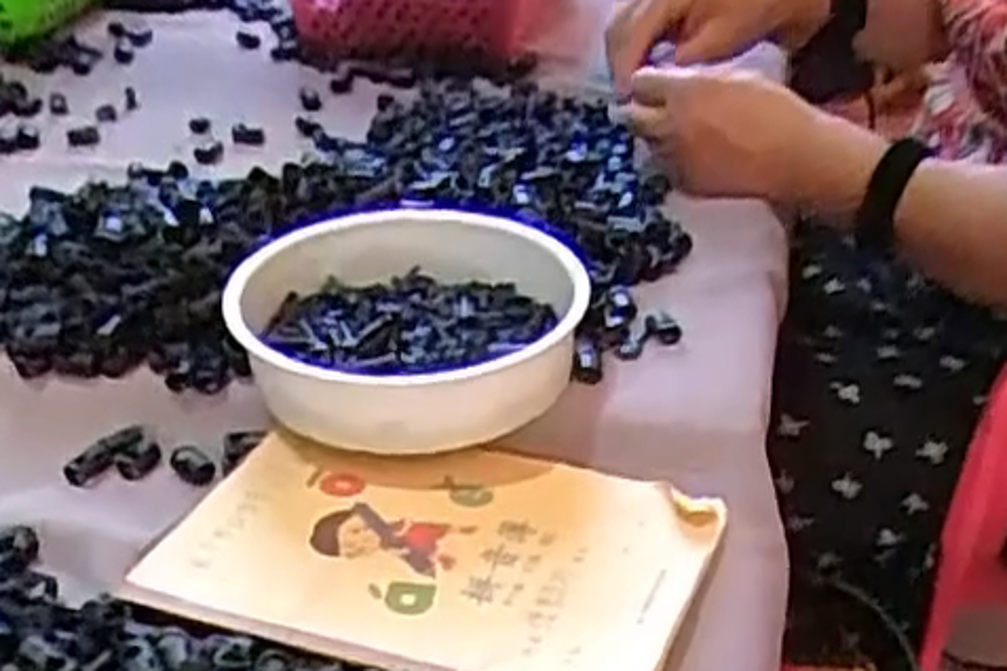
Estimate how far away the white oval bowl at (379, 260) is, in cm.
61.6
